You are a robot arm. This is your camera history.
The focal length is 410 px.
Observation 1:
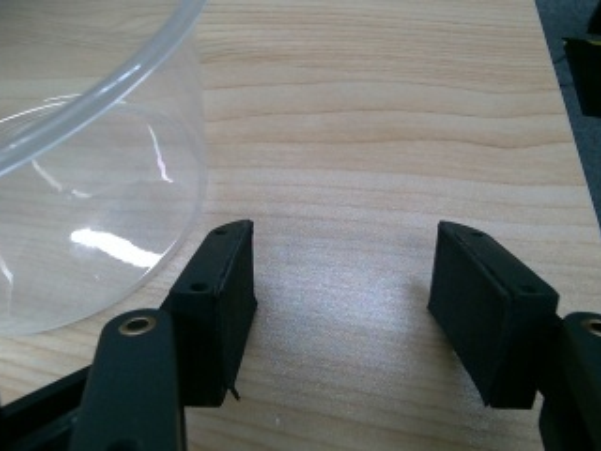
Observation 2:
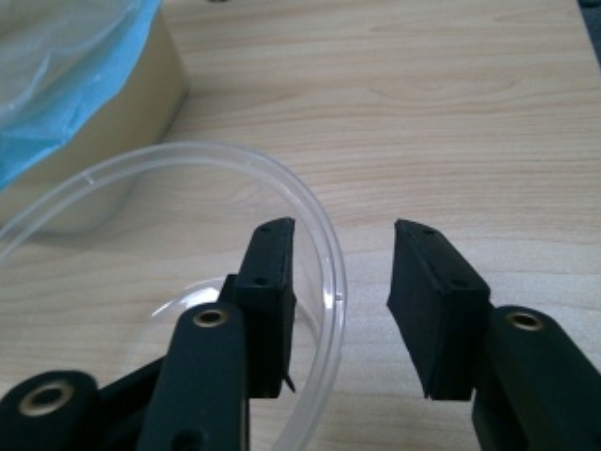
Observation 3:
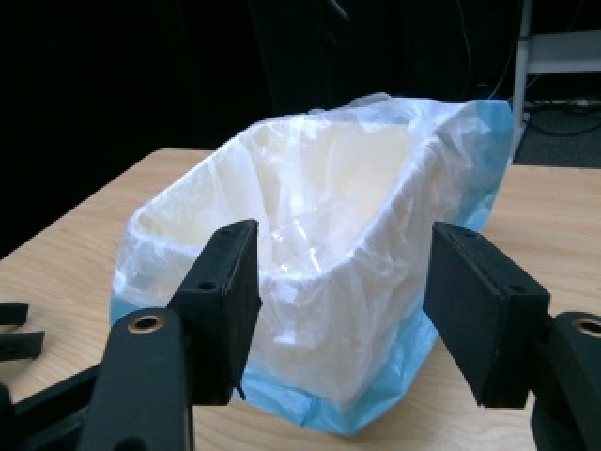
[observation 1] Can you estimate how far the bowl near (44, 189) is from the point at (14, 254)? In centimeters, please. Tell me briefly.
Best guess: 2.3 cm.
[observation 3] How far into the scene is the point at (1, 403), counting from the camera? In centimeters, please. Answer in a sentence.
The camera is 5.4 cm from the point at (1, 403).
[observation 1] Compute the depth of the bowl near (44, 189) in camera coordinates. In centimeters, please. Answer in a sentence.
The camera is 12.9 cm from the bowl near (44, 189).
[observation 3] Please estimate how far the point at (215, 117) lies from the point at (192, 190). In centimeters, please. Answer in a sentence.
I'd say 118.7 cm.
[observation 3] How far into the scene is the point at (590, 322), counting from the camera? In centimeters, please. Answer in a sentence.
It's 6.5 cm away.
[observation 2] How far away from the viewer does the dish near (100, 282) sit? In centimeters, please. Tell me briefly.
19.8 cm from the camera.
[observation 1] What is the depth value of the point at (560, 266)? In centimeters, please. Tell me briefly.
Close to 11.5 cm.
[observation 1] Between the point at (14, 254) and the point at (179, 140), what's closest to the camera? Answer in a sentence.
The point at (14, 254) is in front.
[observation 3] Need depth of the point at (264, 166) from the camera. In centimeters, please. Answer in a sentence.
It's 34.0 cm away.
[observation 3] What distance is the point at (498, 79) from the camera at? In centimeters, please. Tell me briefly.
Around 185.4 cm.
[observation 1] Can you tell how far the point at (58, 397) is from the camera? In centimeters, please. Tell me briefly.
Roughly 6.2 cm.
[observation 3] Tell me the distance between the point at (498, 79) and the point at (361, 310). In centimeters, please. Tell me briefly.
Somewhere around 201.6 cm.
